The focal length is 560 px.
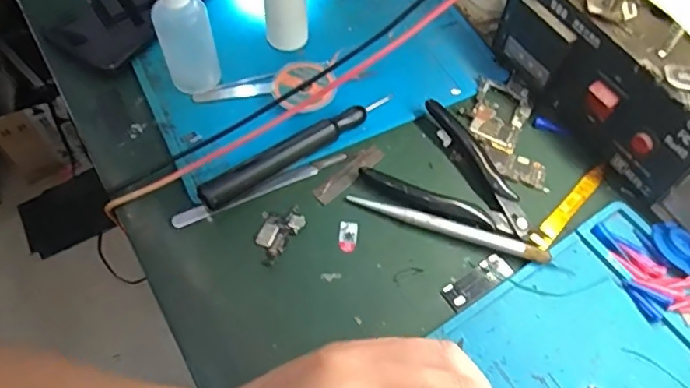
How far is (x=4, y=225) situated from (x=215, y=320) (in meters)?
1.111

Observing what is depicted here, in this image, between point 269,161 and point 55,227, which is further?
point 55,227

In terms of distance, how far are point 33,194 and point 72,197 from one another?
0.147 meters

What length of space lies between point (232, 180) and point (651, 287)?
0.257m

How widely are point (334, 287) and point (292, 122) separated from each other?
0.119 m

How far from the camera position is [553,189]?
0.366 meters

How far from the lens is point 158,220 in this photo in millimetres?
349

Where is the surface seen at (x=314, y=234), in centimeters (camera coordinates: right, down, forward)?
(-1.9, 2.5, 34.8)

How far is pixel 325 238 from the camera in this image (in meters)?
0.347

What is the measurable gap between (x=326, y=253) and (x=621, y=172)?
0.651 feet

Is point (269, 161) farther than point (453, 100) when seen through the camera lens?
No

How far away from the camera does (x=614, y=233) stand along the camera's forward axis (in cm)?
34.3

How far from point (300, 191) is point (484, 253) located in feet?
0.403

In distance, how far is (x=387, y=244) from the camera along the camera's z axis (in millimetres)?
345

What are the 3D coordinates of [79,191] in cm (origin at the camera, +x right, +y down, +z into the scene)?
(-55.2, -0.6, 116.4)

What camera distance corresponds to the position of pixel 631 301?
0.324m

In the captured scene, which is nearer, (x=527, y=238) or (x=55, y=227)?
(x=527, y=238)

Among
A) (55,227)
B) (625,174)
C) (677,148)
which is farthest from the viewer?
(55,227)

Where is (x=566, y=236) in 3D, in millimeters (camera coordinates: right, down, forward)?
(138, 26, 344)

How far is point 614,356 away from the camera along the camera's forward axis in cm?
30.7

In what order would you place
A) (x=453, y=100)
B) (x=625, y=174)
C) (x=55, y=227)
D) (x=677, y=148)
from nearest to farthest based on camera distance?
(x=677, y=148) < (x=625, y=174) < (x=453, y=100) < (x=55, y=227)

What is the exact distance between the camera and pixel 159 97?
39.4 cm

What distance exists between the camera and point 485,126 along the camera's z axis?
0.388 meters
